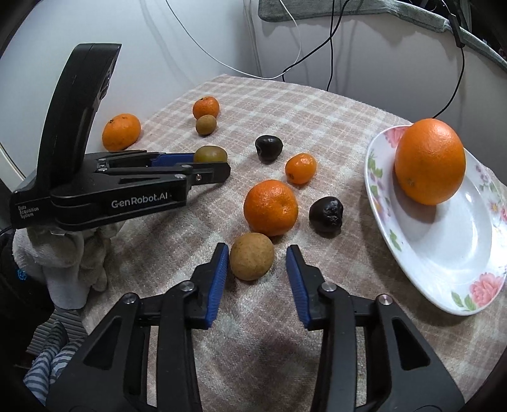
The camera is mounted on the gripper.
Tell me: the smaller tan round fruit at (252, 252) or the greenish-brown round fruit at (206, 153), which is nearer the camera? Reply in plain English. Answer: Comparing the smaller tan round fruit at (252, 252) with the greenish-brown round fruit at (206, 153), the nearer to the camera is the smaller tan round fruit.
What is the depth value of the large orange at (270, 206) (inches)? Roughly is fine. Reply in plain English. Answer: The camera is separated from the large orange at (270, 206) by 5in.
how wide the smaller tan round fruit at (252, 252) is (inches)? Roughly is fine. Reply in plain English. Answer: In reality, the smaller tan round fruit at (252, 252) is 1in wide.
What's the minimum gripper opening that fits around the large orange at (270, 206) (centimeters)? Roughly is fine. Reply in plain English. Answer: The real width of the large orange at (270, 206) is roughly 4cm.
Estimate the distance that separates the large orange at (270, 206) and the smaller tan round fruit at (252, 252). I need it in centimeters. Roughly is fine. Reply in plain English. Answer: A straight line from the large orange at (270, 206) to the smaller tan round fruit at (252, 252) would be 3cm long.
